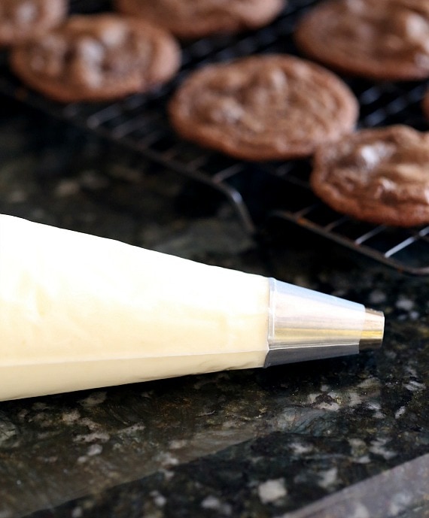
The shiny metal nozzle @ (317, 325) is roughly 23 mm across.
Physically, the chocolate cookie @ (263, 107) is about 87 mm in length.
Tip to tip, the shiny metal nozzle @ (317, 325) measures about 40 mm.
